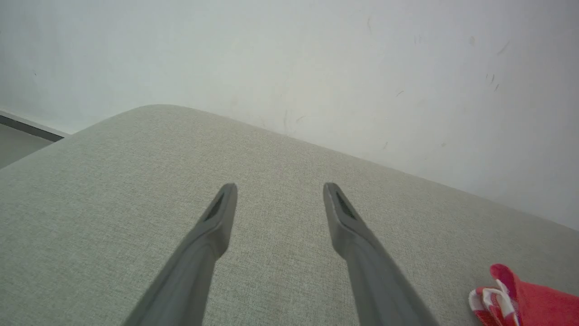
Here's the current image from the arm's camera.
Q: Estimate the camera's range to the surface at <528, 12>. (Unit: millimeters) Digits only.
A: 366
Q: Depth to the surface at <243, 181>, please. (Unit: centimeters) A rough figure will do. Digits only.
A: 29
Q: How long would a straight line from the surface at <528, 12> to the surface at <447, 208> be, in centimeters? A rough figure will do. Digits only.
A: 39
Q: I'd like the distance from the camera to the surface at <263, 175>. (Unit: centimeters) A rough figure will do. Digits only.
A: 30
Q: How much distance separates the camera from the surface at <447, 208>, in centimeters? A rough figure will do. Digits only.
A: 33
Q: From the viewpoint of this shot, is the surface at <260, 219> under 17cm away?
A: no
